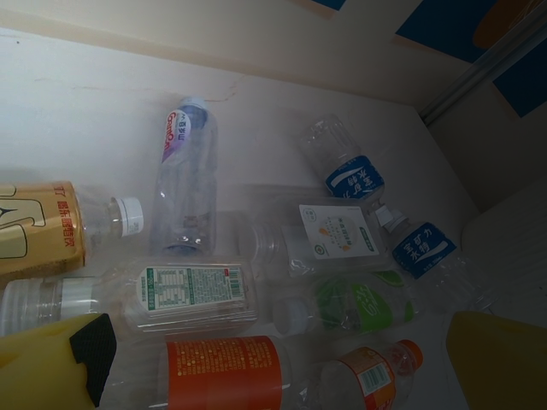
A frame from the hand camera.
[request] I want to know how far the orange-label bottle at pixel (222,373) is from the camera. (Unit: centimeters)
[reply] 21.6cm
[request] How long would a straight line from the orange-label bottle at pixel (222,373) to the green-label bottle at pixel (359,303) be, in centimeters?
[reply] 14.5cm
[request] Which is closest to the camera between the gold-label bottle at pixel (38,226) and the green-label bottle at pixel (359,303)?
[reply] The gold-label bottle
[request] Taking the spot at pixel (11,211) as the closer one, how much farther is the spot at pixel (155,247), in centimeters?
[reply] 7.4cm
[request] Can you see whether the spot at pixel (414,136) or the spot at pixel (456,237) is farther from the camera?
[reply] The spot at pixel (414,136)
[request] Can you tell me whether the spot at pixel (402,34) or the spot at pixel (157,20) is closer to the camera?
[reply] The spot at pixel (157,20)
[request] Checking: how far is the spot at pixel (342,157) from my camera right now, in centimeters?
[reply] 42.0cm
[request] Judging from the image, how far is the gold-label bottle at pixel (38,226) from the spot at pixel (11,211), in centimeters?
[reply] 1.7cm
